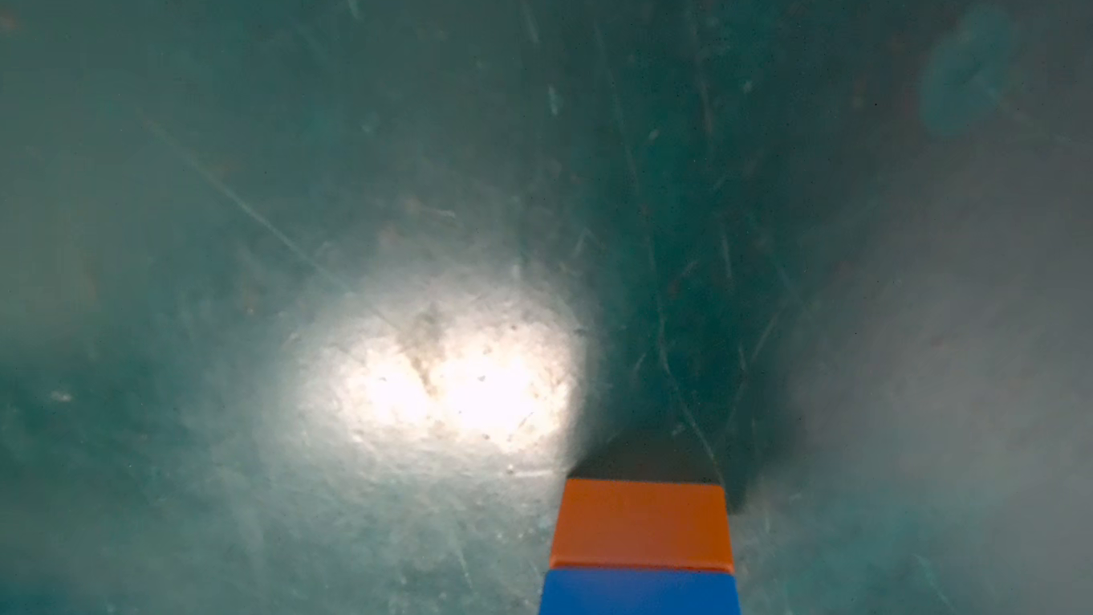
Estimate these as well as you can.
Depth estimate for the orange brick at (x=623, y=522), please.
Approximately 9.8cm.

